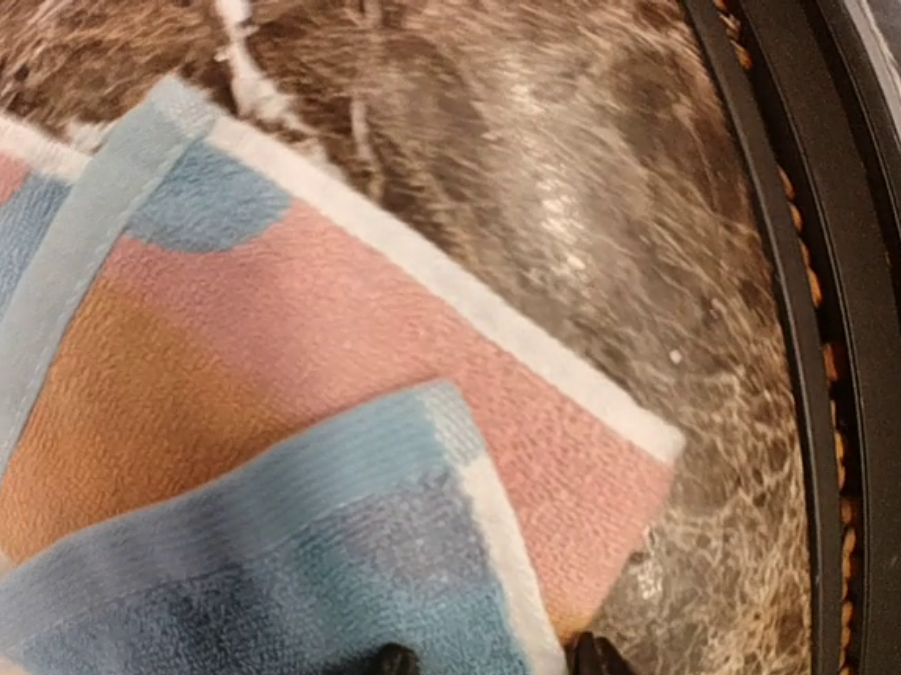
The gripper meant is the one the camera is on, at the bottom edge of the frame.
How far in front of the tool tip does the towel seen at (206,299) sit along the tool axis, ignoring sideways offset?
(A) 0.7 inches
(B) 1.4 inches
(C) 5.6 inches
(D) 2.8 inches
(A)
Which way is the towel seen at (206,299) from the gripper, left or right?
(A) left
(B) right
(A)
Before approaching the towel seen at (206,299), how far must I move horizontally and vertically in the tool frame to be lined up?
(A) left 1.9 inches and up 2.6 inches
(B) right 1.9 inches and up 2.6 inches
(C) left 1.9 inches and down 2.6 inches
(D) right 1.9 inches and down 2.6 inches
(A)
